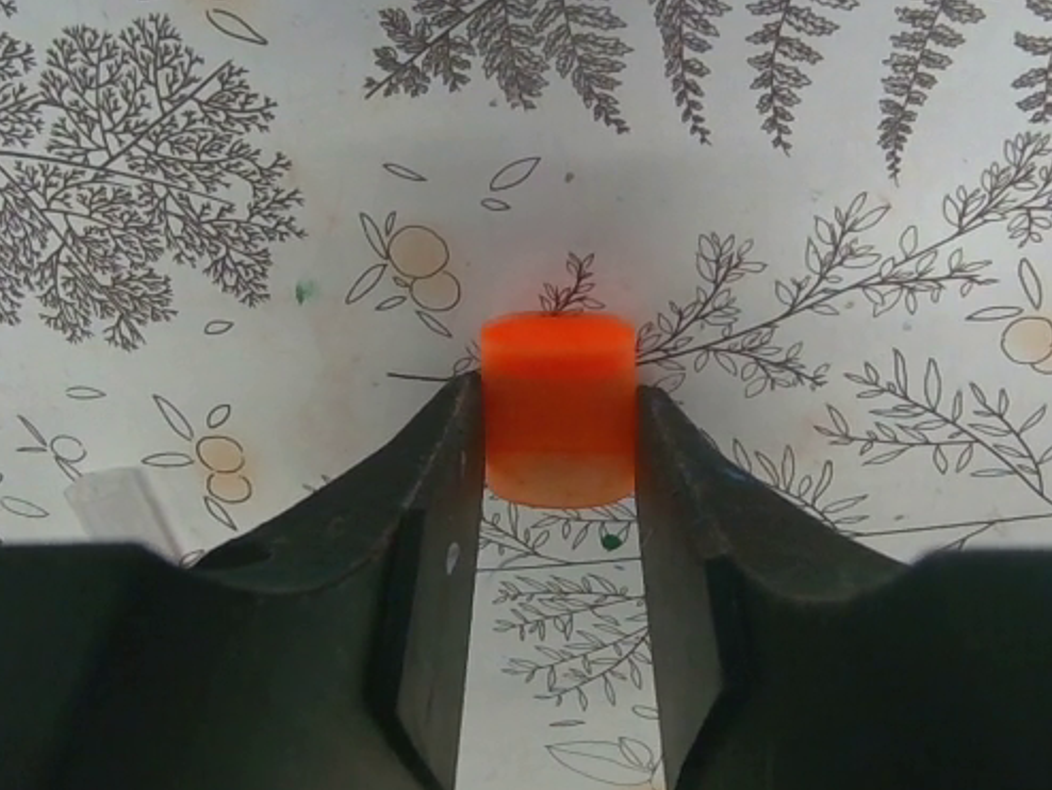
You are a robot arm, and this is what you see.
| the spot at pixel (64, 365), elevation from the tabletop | 0.0 inches |
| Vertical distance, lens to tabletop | 5.1 inches |
